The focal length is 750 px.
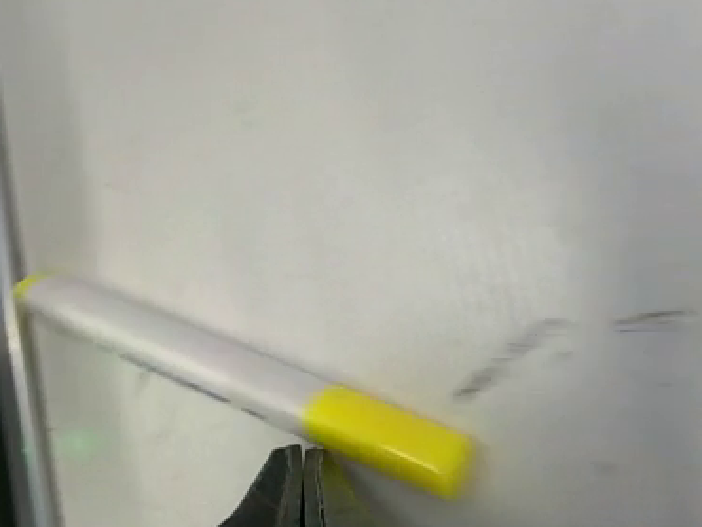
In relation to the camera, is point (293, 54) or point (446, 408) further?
point (293, 54)

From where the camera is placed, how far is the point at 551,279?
0.436 ft

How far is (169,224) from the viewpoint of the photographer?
175 millimetres

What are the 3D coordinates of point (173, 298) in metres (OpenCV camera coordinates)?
(-0.041, 0.008, 0.172)

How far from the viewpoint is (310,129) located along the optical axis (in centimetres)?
16.0

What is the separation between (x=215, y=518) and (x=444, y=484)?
0.190ft

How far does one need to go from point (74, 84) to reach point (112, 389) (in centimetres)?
8.1

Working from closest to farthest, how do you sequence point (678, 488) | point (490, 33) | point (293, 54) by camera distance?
1. point (678, 488)
2. point (490, 33)
3. point (293, 54)

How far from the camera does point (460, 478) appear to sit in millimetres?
132

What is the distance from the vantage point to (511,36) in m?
0.142

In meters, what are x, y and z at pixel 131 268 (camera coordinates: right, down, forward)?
(-0.053, 0.001, 0.179)

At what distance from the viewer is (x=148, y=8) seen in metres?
0.187

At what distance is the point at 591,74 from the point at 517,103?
0.043 ft

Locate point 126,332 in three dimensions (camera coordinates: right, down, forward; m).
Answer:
(-0.053, 0.016, 0.173)

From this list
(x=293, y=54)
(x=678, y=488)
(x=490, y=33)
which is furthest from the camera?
(x=293, y=54)

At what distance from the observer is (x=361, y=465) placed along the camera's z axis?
0.144m

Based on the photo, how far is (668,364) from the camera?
0.401 feet

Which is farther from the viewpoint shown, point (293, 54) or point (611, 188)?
point (293, 54)

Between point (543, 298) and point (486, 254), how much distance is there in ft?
0.043

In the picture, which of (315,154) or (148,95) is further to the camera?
(148,95)

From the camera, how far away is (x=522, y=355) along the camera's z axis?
133mm

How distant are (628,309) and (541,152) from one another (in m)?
0.032

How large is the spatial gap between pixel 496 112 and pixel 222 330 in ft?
0.241
